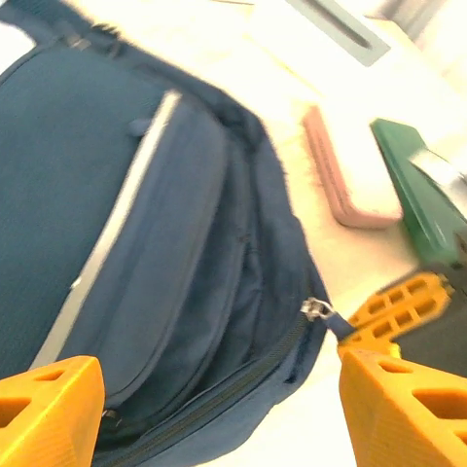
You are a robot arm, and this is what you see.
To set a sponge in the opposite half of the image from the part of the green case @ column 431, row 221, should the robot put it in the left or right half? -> Left
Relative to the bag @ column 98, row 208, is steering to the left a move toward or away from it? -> Toward
